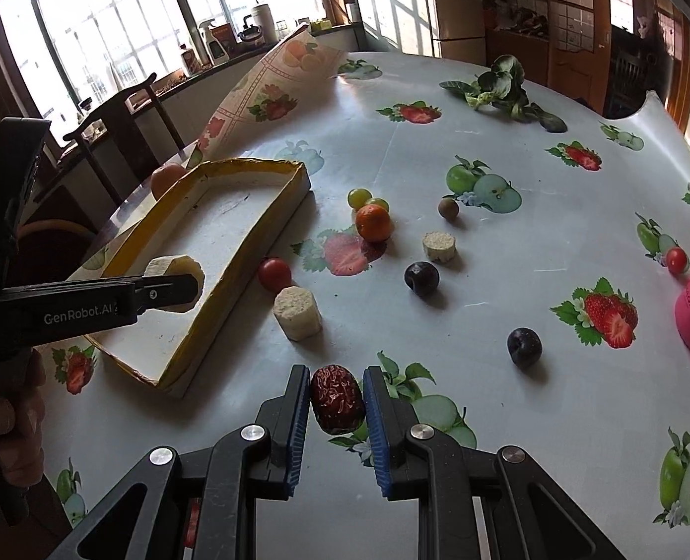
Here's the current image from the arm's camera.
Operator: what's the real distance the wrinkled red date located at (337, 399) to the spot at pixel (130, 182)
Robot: Around 54.1 in, point to point.
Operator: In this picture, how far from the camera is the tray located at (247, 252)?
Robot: 10.9 in.
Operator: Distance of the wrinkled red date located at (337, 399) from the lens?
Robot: 4.4 in or so.
